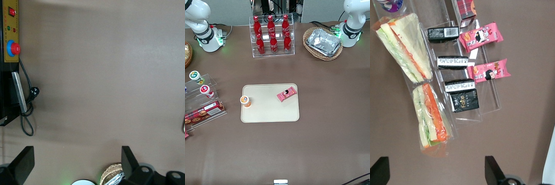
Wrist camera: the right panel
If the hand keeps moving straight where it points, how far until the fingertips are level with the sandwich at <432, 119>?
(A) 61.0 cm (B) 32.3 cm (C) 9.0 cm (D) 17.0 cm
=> D
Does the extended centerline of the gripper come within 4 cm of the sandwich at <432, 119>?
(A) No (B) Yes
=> B
